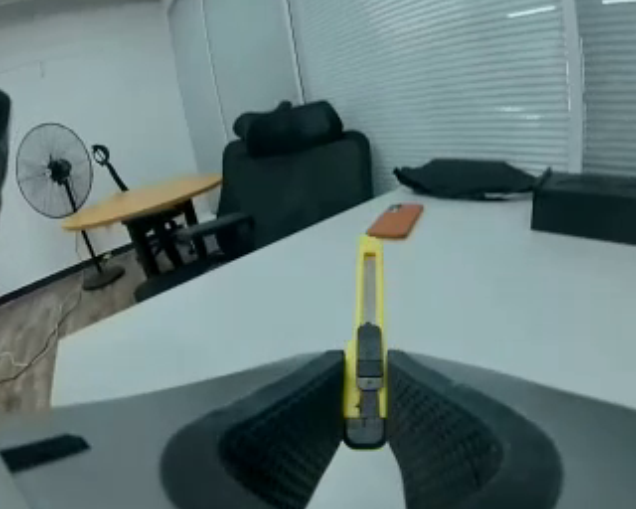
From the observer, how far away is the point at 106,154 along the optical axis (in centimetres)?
213.1

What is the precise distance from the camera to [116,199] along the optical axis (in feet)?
5.69

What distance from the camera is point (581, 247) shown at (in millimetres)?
325

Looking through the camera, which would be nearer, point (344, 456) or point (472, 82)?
point (344, 456)

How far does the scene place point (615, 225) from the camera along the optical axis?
296 millimetres

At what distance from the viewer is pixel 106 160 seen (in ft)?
7.07

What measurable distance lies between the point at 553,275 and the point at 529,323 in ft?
0.32

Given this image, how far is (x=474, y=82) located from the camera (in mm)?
640

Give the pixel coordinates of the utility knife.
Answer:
(364, 299)

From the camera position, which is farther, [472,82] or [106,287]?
[106,287]

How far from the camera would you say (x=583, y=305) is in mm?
244

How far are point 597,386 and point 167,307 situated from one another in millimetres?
525

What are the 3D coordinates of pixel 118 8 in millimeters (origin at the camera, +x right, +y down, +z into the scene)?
(-2106, -2300, 2167)

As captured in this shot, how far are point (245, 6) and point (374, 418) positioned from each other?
73.35 inches

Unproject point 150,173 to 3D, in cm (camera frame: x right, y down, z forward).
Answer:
(-171.9, -76.2, 283.6)

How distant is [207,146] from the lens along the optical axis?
250.1cm

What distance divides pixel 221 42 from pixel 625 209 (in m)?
2.16

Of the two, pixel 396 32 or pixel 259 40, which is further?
pixel 259 40
